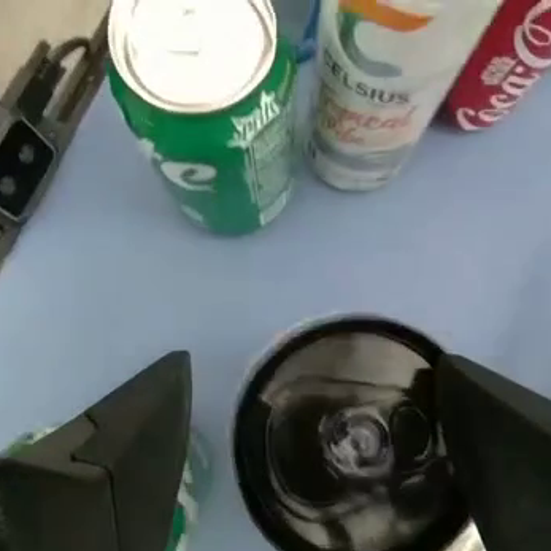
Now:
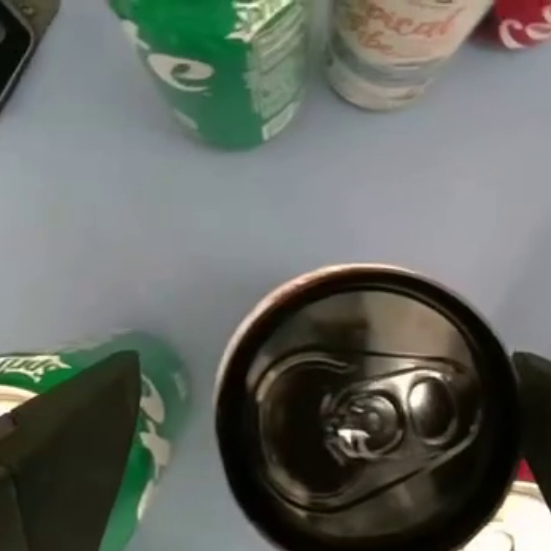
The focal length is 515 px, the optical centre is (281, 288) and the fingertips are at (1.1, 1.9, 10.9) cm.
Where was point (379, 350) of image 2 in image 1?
[365, 382]
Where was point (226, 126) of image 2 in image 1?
[228, 215]
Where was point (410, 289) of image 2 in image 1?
[388, 332]
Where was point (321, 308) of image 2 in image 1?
[316, 349]
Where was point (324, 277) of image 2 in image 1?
[318, 322]
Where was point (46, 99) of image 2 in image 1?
[69, 207]
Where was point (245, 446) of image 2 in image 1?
[256, 467]
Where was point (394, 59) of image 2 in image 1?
[368, 149]
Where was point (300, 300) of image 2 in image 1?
[299, 342]
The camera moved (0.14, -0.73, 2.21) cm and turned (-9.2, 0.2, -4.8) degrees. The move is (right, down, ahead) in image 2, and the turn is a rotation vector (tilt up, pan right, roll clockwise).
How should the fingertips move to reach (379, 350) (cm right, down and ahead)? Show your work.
Match in image 1: (365, 382)
Lens distortion: small
Without the rotation = (365, 382) rotated by (9.2, -0.2, 4.8) degrees = (357, 305)
Shift in y = 305 - 350 = -45 px
Pixels from centre = 305 - 288 = 17 px
Depth = (focal length * move down - pixels from centre * move ahead) / shift = (515 * (-0.73) - 17 * 2.21) / (-45) = (-375.95 - 37.57) / (-45) = -413.52 / (-45) = 9.2 cm
Right of the camera = (x - centre x) * depth / focal length = (379 - 281) * 9.2 / 515 = 1.8 cm
Down from the camera = (y - centre y) * depth / focal length = (350 - 288) * 9.2 / 515 = 1.1 cm
From the fingertips = (right, down, depth) - fingertips = (1.8, 1.1, 9.2) - (1.1, 1.9, 10.9) = (0.7, -0.8, -1.7) cm
If I closed now, would that point be between the fingertips? maybe
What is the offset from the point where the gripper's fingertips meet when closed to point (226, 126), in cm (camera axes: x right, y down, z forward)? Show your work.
Match in image 1: (228, 215)
Lens distortion: small
Without the rotation = (228, 215) rotated by (9.2, -0.2, 4.8) degrees = (234, 123)
Shift in x = 234 - 226 = 8 px, too small to triangulate
Depth ~ 20.4 cm
Right of the camera = (x - centre x) * depth / focal length = (226 - 281) * 20.4 / 515 = -2.2 cm
Down from the camera = (y - centre y) * depth / focal length = (126 - 288) * 20.4 / 515 = -6.4 cm
From the fingertips = (right, down, depth) - fingertips = (-2.2, -6.4, 20.4) - (1.1, 1.9, 10.9) = (-3.3, -8.3, 9.5) cm
If I closed now, would that point be between the fingertips? no
